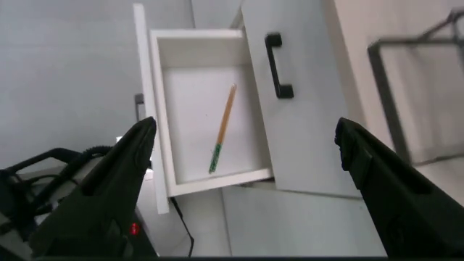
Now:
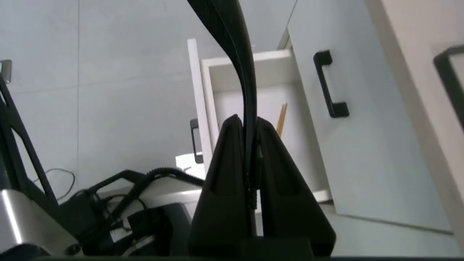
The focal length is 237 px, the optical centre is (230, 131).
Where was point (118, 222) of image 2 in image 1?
[46, 206]
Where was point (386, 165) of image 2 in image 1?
[321, 143]
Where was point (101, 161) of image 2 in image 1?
[24, 138]
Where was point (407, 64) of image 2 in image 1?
[347, 50]
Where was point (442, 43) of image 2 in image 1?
[375, 34]
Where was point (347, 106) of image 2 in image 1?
[293, 88]
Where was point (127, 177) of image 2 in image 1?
[58, 157]
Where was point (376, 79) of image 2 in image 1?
[320, 63]
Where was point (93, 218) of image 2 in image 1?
[12, 202]
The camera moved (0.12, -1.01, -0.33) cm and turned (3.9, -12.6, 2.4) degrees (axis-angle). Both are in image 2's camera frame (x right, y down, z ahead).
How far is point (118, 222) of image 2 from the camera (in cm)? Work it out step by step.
Same point in image 1: (46, 206)
Lens distortion: small
Corrected for the turn = (46, 206) rotated by (-3.9, 12.6, -2.4) degrees = (118, 219)
Parallax in y = 219 − 222 = -3 px, too small to triangulate
Estimated depth ≈ 69.1 cm
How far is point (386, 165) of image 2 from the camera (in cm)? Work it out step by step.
Same point in image 1: (321, 143)
Lens distortion: small
Corrected for the turn = (321, 143) rotated by (-3.9, 12.6, -2.4) degrees = (389, 156)
Parallax in y = 156 − 165 = -9 px, too small to triangulate
Estimated depth ≈ 26.1 cm
